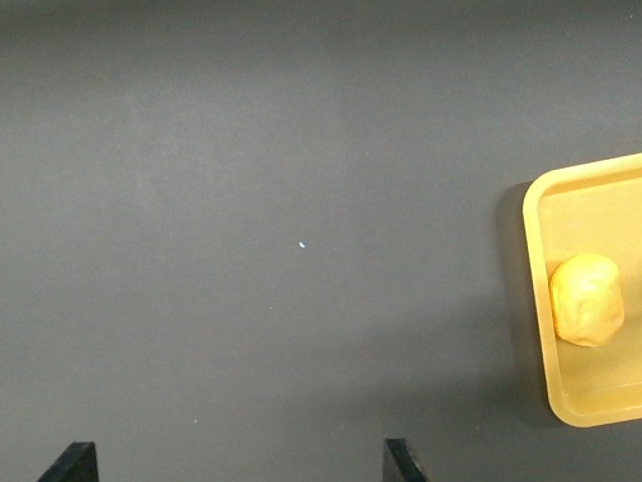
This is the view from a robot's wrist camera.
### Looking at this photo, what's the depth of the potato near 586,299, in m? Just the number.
0.460

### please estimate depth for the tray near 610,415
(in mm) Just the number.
497

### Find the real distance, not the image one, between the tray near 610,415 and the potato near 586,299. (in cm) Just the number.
13.4

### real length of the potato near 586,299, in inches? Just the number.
3.6

